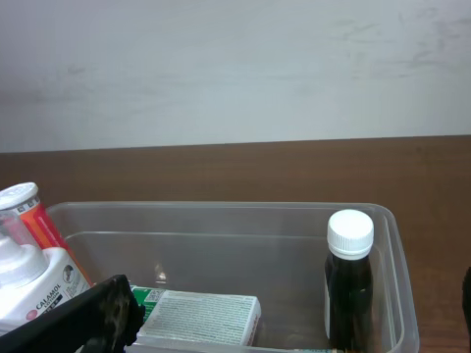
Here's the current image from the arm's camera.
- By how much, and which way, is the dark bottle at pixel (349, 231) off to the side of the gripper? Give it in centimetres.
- 4.1 cm to the right
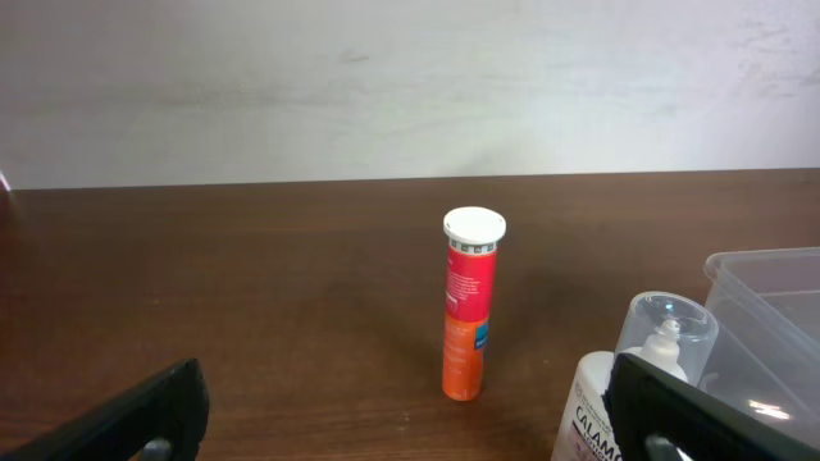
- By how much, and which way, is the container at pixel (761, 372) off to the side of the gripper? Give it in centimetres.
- 20.4 cm to the right
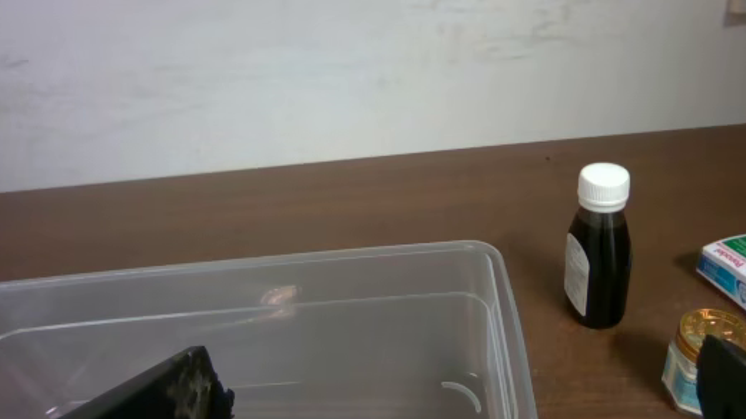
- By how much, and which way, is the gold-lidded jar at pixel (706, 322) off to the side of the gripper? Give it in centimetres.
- 14.9 cm to the right
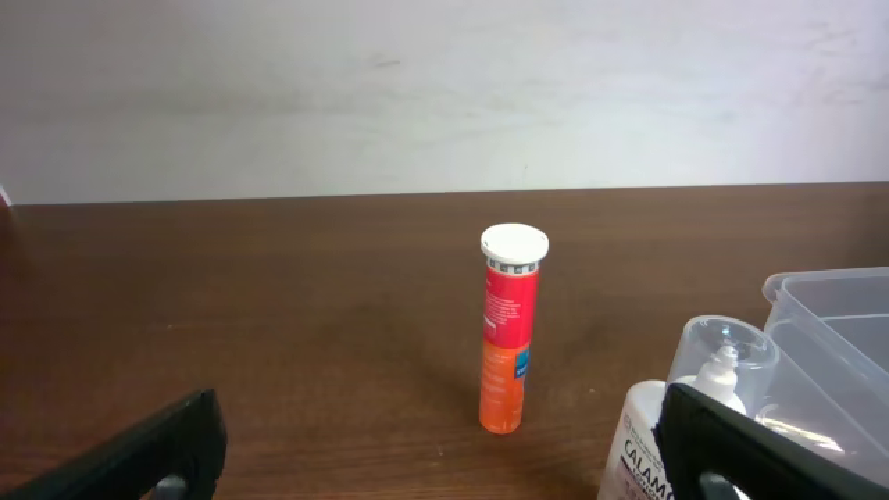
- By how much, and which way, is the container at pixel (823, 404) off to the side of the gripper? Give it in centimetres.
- 20.6 cm to the right
